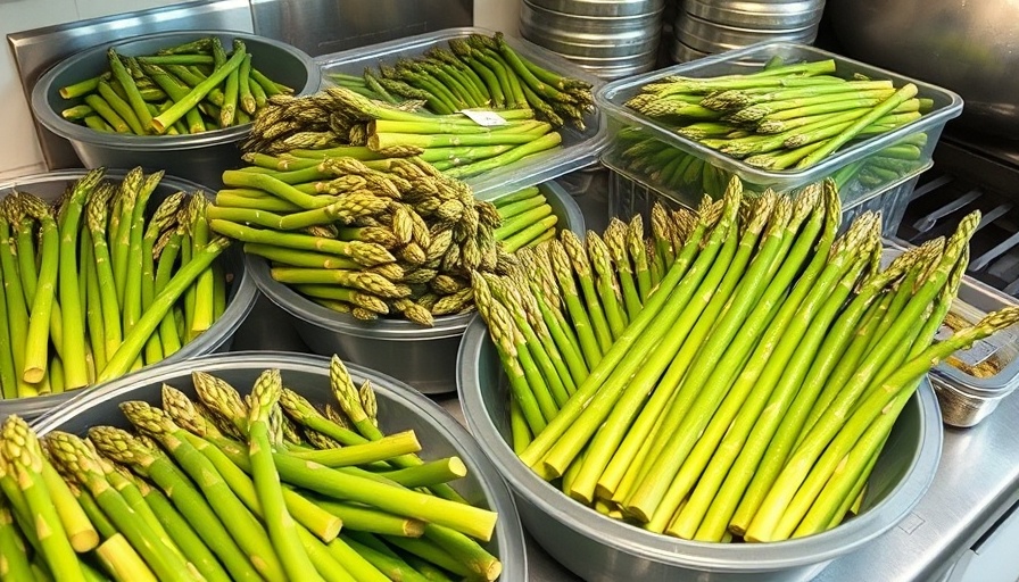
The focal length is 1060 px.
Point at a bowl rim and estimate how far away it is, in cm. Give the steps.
Pixel: (689, 547)
Edge pixels: (478, 441), (901, 520)
Span in the image = √((901 - 478)² + (520 - 441)²) = 430 px
Real span ≈ 31.6 cm
Distance = focal length · real span / span in the image = 1060 · 31.6 / 430 = 77.9 cm
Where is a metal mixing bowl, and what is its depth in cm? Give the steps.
Pixel: (390, 334)
Edge pixels: (306, 343), (581, 232)
Span in the image = √((581 - 306)² + (343 - 232)²) = 297 px
Real span ≈ 27.0 cm
Distance = focal length · real span / span in the image = 1060 · 27.0 / 297 = 96.4 cm
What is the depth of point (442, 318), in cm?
95.1
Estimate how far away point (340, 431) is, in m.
0.84
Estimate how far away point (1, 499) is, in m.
0.74
